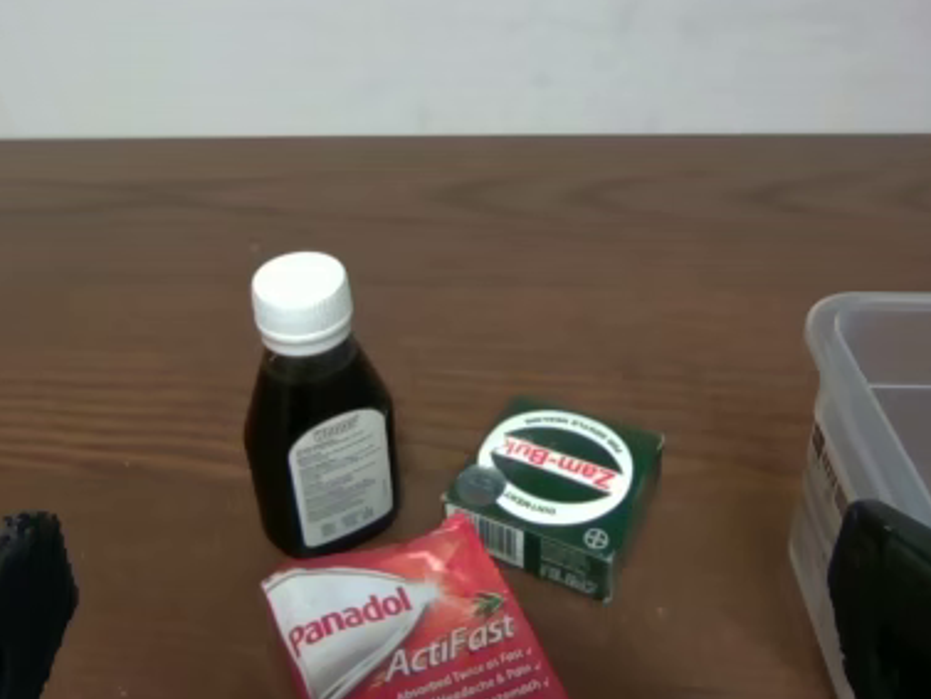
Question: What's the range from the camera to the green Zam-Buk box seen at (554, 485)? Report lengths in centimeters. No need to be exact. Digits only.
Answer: 28

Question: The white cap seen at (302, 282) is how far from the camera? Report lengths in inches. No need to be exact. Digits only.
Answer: 10

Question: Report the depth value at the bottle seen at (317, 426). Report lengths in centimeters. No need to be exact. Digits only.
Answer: 26

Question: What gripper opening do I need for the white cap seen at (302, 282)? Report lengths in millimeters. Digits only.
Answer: 30

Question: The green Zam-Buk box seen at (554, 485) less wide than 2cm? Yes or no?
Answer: no

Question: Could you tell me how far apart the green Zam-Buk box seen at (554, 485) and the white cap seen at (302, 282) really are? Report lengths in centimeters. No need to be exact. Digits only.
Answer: 12

